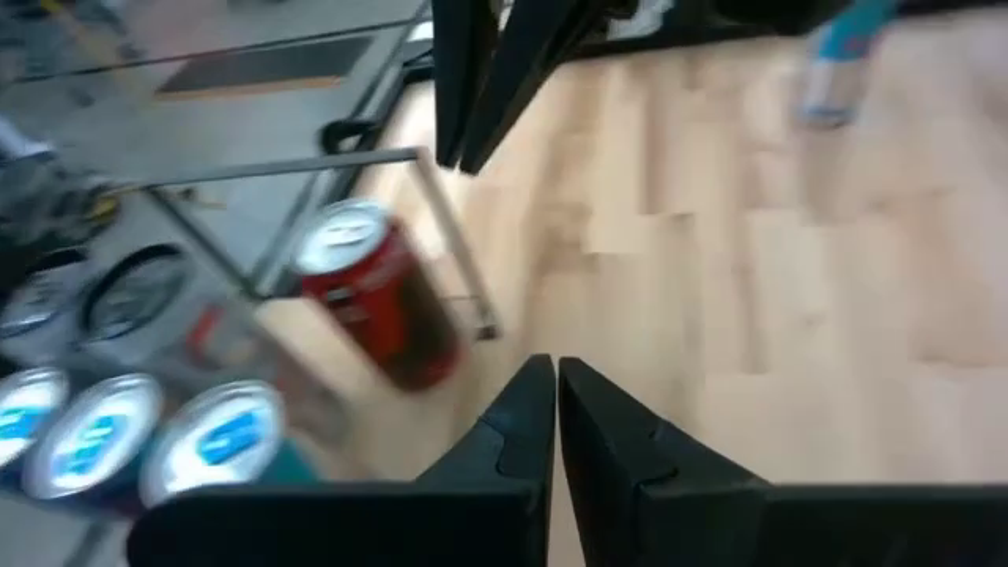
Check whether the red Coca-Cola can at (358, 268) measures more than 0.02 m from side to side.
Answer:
yes
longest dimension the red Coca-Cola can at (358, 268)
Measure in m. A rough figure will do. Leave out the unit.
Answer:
0.12
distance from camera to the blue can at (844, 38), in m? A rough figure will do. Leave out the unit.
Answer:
0.40
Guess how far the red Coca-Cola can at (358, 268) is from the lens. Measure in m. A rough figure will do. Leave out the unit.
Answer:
0.25
